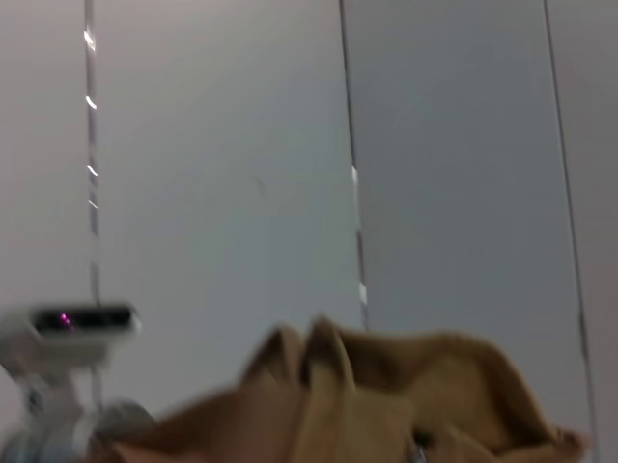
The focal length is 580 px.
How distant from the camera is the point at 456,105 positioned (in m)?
0.697

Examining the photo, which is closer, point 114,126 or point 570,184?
point 570,184

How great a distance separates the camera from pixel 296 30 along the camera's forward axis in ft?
2.868

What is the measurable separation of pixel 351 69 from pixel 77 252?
0.464 meters

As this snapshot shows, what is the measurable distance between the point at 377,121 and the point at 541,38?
26.4cm

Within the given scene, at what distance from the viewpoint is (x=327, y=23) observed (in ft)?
2.935

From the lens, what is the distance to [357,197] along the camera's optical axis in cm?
86.4

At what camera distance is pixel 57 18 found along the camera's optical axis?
744mm

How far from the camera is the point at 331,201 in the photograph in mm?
865

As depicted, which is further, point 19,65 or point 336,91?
point 336,91

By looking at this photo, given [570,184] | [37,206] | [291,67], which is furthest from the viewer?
[291,67]

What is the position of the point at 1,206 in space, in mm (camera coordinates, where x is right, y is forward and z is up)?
(-370, 697, 31)

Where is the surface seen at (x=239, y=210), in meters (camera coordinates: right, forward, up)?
(-0.105, 0.812, 0.031)

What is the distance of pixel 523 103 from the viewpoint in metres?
0.617

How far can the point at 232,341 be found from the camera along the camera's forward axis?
0.796 m

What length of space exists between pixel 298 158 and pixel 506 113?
12.50 inches

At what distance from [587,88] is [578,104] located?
1.6cm

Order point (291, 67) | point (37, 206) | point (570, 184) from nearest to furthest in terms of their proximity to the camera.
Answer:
point (570, 184) < point (37, 206) < point (291, 67)

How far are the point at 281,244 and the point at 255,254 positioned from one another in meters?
0.041

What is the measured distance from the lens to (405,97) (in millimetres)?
773

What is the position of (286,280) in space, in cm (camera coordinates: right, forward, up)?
(-4.2, 83.1, -6.8)

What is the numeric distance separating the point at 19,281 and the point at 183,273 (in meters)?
0.192
